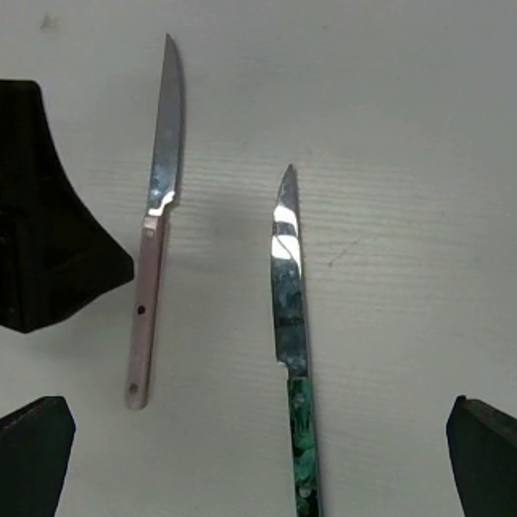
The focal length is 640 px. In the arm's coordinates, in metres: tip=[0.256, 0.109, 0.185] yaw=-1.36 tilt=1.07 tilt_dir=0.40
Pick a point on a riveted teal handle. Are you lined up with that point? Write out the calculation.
Riveted teal handle: pixel (301, 398)
Going straight down, the gripper lands at: (380, 426)
Error right in the image ≈ -0.039 m
Error up in the image ≈ 0.014 m
Image right, in the arm's axes = (cos(yaw), sin(yaw)) = (cos(-1.36), sin(-1.36)) = (0.209, -0.978)
Image up, in the arm's axes = (-sin(yaw), cos(yaw)) = (0.978, 0.209)
Move = error right × image right + error up × image up = -0.039 × (0.209, -0.978) + 0.014 × (0.978, 0.209) = (0.006, 0.041) m
Goal = tip + move = (0.256, 0.109) + (0.006, 0.041) = (0.262, 0.150) m
Length of the move = √(0.006² + 0.041²) = 0.041 m
Lined up (within 0.02 m)? 0.041 ≥ 0.02, so no
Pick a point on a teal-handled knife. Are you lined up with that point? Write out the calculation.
Teal-handled knife: pixel (287, 260)
Going straight down, the gripper lands at: (380, 426)
Error right in the image ≈ -0.047 m
Error up in the image ≈ 0.091 m
Image right, in the arm's axes = (cos(yaw), sin(yaw)) = (cos(-1.36), sin(-1.36)) = (0.209, -0.978)
Image up, in the arm's axes = (-sin(yaw), cos(yaw)) = (0.978, 0.209)
Move = error right × image right + error up × image up = -0.047 × (0.209, -0.978) + 0.091 × (0.978, 0.209) = (0.079, 0.065) m
Goal = tip + move = (0.256, 0.109) + (0.079, 0.065) = (0.335, 0.174) m
Length of the move = √(0.079² + 0.065²) = 0.102 m
Lined up (within 0.02 m)? 0.102 ≥ 0.02, so no
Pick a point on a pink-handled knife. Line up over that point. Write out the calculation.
Pink-handled knife: pixel (166, 171)
Going straight down, the gripper lands at: (380, 426)
Error right in the image ≈ -0.122 m
Error up in the image ≈ 0.154 m
Image right, in the arm's axes = (cos(yaw), sin(yaw)) = (cos(-1.36), sin(-1.36)) = (0.209, -0.978)
Image up, in the arm's axes = (-sin(yaw), cos(yaw)) = (0.978, 0.209)
Move = error right × image right + error up × image up = -0.122 × (0.209, -0.978) + 0.154 × (0.978, 0.209) = (0.125, 0.152) m
Goal = tip + move = (0.256, 0.109) + (0.125, 0.152) = (0.381, 0.261) m
Length of the move = √(0.125² + 0.152²) = 0.197 m
Lined up already (within 0.02 m)? 0.197 ≥ 0.02, so no
